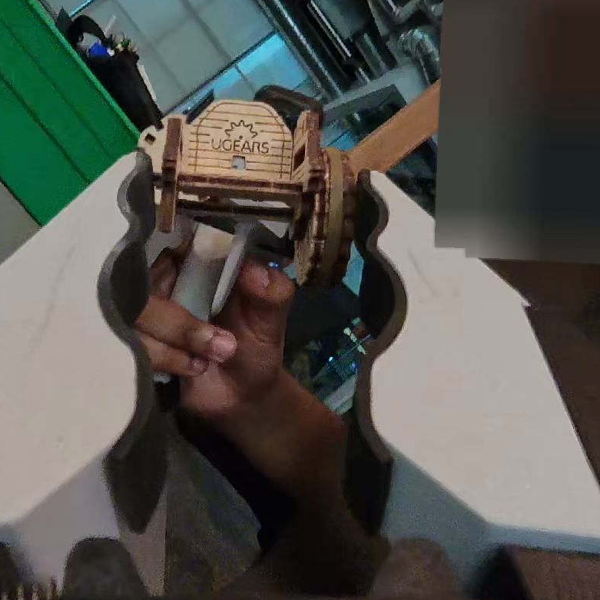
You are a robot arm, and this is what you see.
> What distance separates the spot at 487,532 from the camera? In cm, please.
6.8 centimetres
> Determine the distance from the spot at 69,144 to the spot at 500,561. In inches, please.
17.6 inches
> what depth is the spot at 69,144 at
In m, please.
0.443 metres
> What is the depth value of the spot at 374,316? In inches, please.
4.3 inches
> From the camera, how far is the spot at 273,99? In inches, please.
14.2 inches
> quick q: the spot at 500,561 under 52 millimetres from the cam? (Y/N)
N
